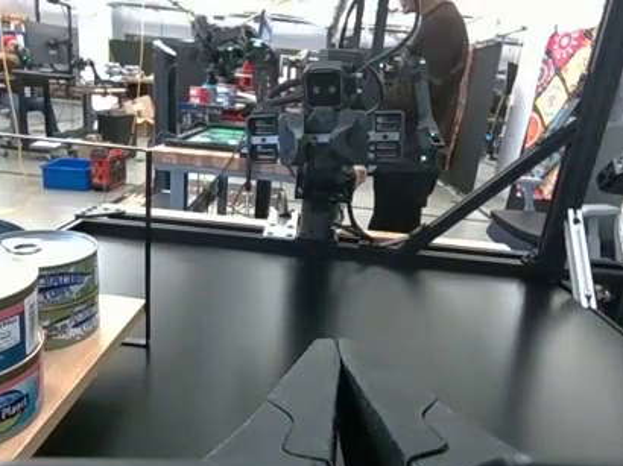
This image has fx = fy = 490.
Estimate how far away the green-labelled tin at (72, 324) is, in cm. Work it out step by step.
Actual span ≈ 2.8 cm
Edges: (67, 305), (77, 340)
Apparent span = √((77 - 67)² + (340 - 305)²) = 36 px
Distance from the camera = focal length · actual span / apparent span = 490 · 2.8 / 36 = 38.1 cm
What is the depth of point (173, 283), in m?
0.599
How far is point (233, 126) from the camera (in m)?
2.204
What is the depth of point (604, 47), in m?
0.619
